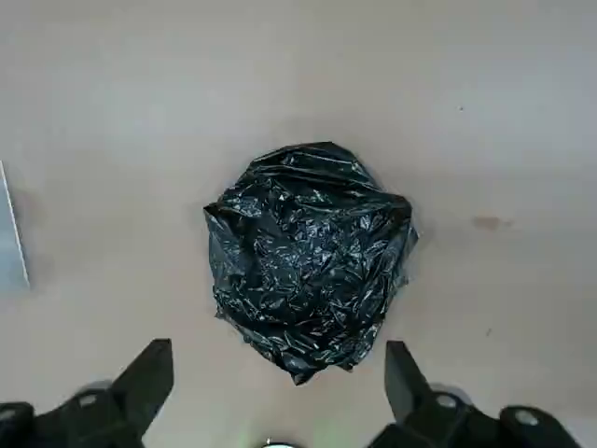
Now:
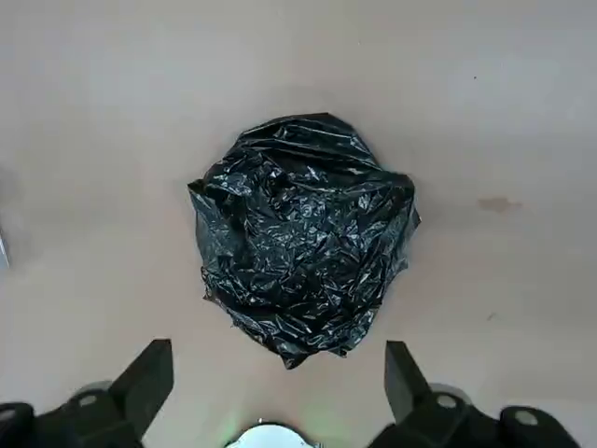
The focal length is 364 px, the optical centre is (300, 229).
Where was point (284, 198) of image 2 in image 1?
[292, 219]
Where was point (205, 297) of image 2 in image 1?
[217, 315]
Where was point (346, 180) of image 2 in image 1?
[349, 202]
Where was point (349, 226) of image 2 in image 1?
[352, 245]
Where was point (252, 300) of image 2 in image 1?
[261, 317]
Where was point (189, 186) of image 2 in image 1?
[205, 208]
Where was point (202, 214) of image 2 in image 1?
[216, 235]
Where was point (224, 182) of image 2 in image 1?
[236, 205]
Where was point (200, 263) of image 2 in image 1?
[211, 283]
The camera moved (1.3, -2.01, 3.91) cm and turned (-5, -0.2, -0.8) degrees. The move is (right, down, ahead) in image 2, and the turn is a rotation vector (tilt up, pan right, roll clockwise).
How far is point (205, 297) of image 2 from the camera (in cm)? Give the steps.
Match in image 1: (217, 315)
Lens distortion: small
Without the rotation = (217, 315) rotated by (5, 0.2, 0.8) degrees = (219, 281)
Parallax in y = 281 - 297 = -16 px
Pixels from centre = 281 - 229 = 52 px
Depth = (focal length * move down - pixels from centre * move ahead) / parallax = (364 * (-2.01) - 52 * 3.91) / (-16) = (-731.64 - 203.32) / (-16) = -934.96 / (-16) = 58.4 cm
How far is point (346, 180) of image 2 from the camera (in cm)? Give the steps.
Match in image 1: (349, 202)
Lens distortion: small
Without the rotation = (349, 202) rotated by (5, 0.2, 0.8) degrees = (351, 170)
Parallax in y = 170 - 180 = -10 px
Pixels from centre = 170 - 229 = -59 px
Depth = (focal length * move down - pixels from centre * move ahead) / parallax = (364 * (-2.01) - (-59) * 3.91) / (-10) = (-731.64 - (-230.69)) / (-10) = -500.95 / (-10) = 50.1 cm
